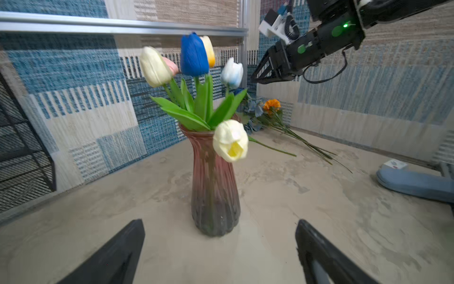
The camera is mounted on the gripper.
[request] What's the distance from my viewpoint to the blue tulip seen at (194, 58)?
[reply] Somewhere near 17.7 cm.
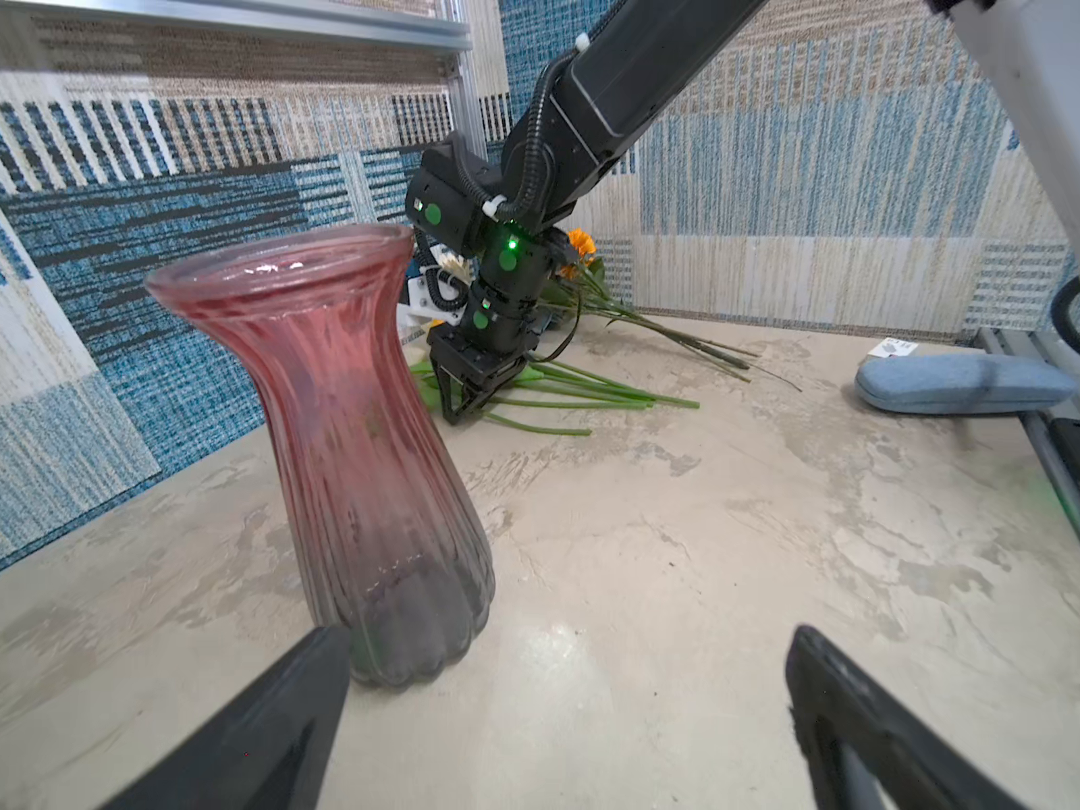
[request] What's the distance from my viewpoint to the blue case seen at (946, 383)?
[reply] Somewhere near 39.8 cm.
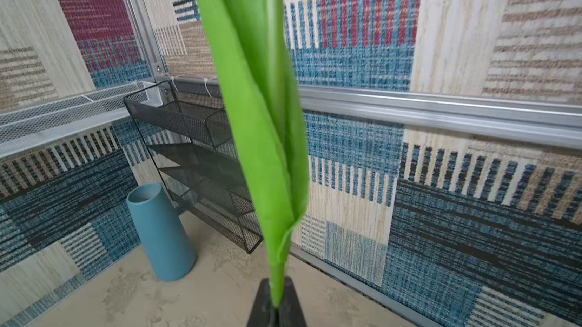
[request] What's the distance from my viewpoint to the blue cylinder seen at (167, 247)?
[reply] Somewhere near 52.3 cm.
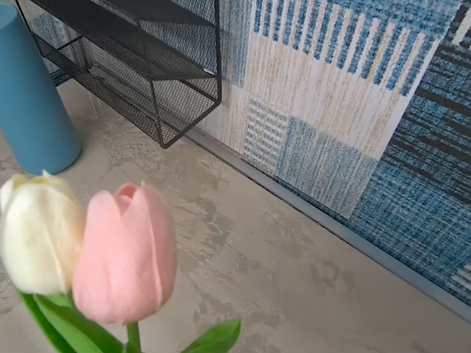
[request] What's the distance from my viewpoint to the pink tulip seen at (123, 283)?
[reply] Somewhere near 10.9 cm.
